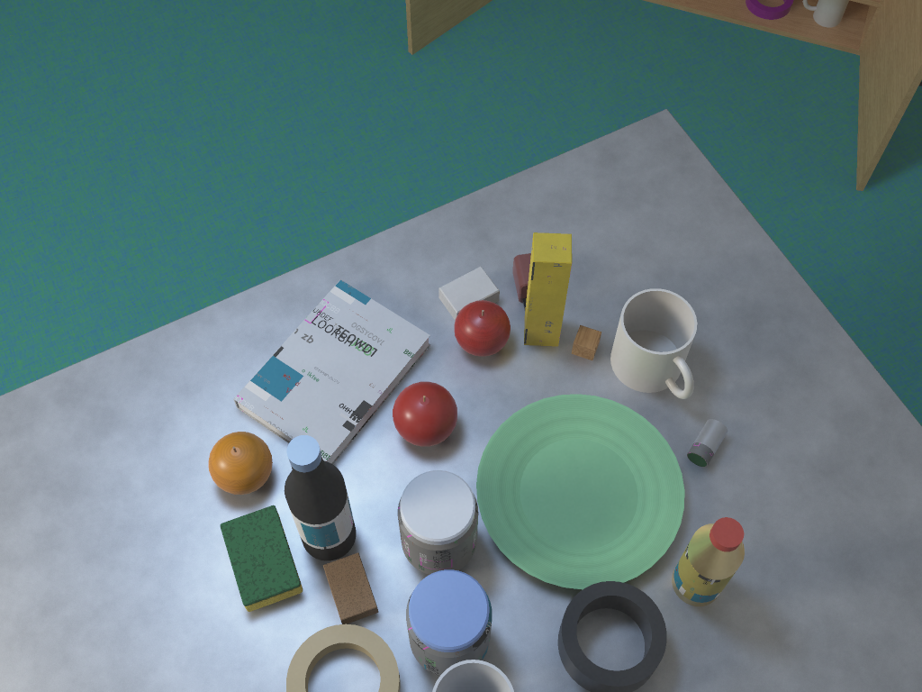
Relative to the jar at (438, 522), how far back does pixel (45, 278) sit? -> 4 ft
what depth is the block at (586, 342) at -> 4 ft
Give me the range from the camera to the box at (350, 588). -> 4 ft
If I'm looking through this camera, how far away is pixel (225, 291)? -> 7 ft
